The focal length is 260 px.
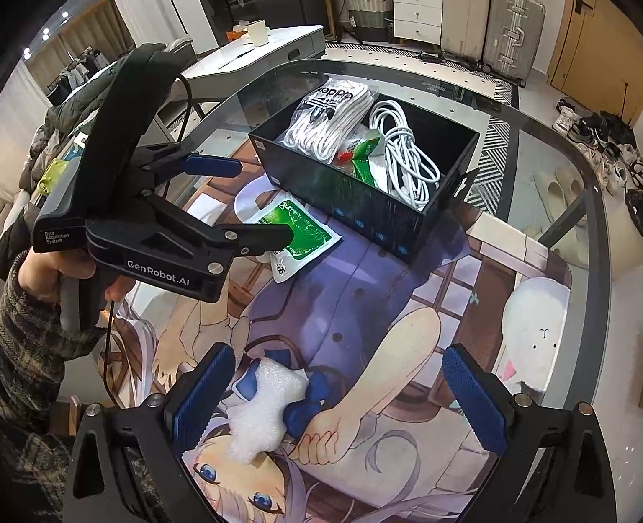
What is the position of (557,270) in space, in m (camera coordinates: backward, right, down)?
(-0.179, 0.239, 0.006)

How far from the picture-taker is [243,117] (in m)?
0.424

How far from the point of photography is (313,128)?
0.210 metres

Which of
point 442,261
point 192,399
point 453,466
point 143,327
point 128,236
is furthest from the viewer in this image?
point 143,327

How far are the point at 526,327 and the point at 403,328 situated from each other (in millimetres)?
117

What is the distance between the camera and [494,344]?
0.169m

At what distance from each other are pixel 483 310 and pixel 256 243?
18.4 centimetres

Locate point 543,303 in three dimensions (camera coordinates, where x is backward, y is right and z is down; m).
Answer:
(-0.171, 0.206, 0.036)

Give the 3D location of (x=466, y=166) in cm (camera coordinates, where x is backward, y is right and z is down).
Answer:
(-18.6, 12.3, -8.4)

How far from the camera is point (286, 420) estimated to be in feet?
0.570

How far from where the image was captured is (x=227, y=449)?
0.167 metres

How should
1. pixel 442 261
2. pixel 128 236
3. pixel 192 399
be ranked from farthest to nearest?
1. pixel 442 261
2. pixel 128 236
3. pixel 192 399

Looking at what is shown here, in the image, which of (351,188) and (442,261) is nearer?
(351,188)

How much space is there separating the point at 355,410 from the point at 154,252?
169 mm

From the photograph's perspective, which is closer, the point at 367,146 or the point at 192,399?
the point at 192,399

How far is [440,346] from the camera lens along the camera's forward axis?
0.585 feet

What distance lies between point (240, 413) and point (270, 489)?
0.251 feet

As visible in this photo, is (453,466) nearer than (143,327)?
Yes

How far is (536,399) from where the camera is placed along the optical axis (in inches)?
5.41

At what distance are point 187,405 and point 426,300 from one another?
18.4 centimetres

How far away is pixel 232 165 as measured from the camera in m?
0.215

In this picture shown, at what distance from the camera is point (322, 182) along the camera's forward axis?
0.654ft

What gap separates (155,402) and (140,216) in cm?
9.0
